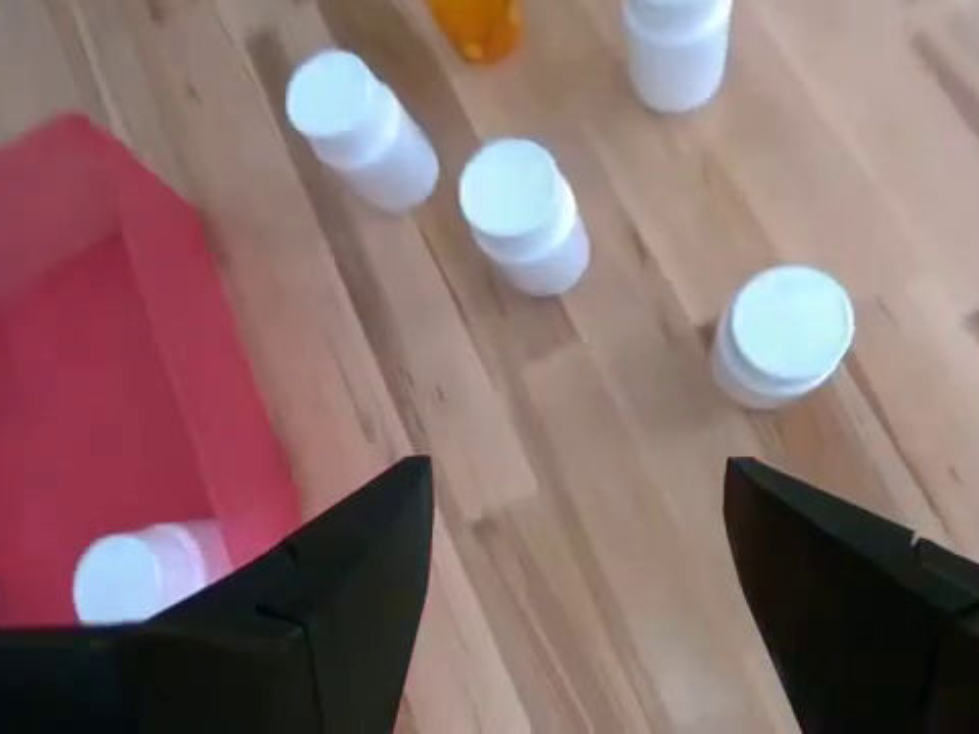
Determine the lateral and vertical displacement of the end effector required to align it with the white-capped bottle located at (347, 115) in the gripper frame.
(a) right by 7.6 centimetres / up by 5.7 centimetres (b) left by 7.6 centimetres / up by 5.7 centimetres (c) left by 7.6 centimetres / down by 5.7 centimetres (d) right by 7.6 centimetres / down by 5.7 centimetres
(b)

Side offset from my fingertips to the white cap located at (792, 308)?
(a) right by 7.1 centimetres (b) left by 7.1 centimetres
(a)

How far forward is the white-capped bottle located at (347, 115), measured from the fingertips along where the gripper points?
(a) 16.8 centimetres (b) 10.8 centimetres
(a)

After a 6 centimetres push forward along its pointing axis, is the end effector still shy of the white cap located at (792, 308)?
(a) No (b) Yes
(b)

